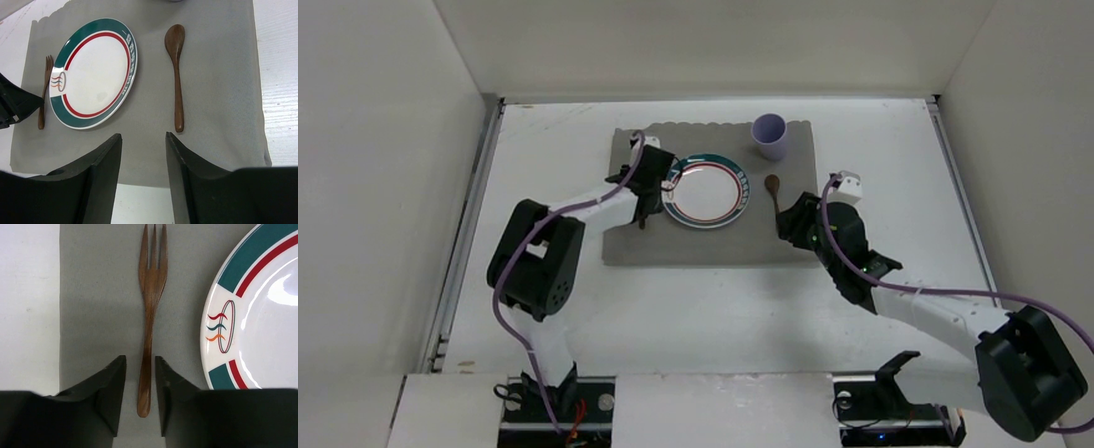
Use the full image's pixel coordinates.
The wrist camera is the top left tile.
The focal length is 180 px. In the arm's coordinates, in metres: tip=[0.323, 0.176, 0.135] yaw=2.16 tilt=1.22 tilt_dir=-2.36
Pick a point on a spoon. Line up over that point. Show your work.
Spoon: at (176, 69)
Where the gripper would land: (182, 148)
Error right in the image ≈ 0.002 m
Error up in the image ≈ 0.103 m
Image right, in the arm's axes = (cos(yaw), sin(yaw)) = (cos(2.16), sin(2.16)) = (-0.556, 0.831)
Image up, in the arm's axes = (-sin(yaw), cos(yaw)) = (-0.831, -0.556)
Move = error right × image right + error up × image up = 0.002 × (-0.556, 0.831) + 0.103 × (-0.831, -0.556) = (-0.087, -0.056) m
New position = tip + move = (0.323, 0.176) + (-0.087, -0.056) = (0.236, 0.120) m
Length of the move = √((-0.087)² + (-0.056)²) = 0.103 m
Lined up before the move (within 0.02 m)? 0.103 ≥ 0.02, so no
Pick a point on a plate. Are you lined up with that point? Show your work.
Plate: at (94, 72)
Where the gripper would land: (182, 148)
Error right in the image ≈ -0.155 m
Error up in the image ≈ 0.143 m
Image right, in the arm's axes = (cos(yaw), sin(yaw)) = (cos(2.16), sin(2.16)) = (-0.556, 0.831)
Image up, in the arm's axes = (-sin(yaw), cos(yaw)) = (-0.831, -0.556)
Move = error right × image right + error up × image up = -0.155 × (-0.556, 0.831) + 0.143 × (-0.831, -0.556) = (-0.033, -0.208) m
New position = tip + move = (0.323, 0.176) + (-0.033, -0.208) = (0.290, -0.032) m
Length of the move = √((-0.033)² + (-0.208)²) = 0.211 m
Lined up (within 0.02 m)? 0.211 ≥ 0.02, so no
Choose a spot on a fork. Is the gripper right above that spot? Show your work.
Fork: at (45, 89)
Where the gripper would land: (182, 148)
Error right in the image ≈ -0.292 m
Error up in the image ≈ 0.140 m
Image right, in the arm's axes = (cos(yaw), sin(yaw)) = (cos(2.16), sin(2.16)) = (-0.556, 0.831)
Image up, in the arm's axes = (-sin(yaw), cos(yaw)) = (-0.831, -0.556)
Move = error right × image right + error up × image up = -0.292 × (-0.556, 0.831) + 0.140 × (-0.831, -0.556) = (0.046, -0.320) m
New position = tip + move = (0.323, 0.176) + (0.046, -0.320) = (0.369, -0.144) m
Length of the move = √(0.046² + (-0.320)²) = 0.323 m
Lined up (within 0.02 m)? 0.323 ≥ 0.02, so no
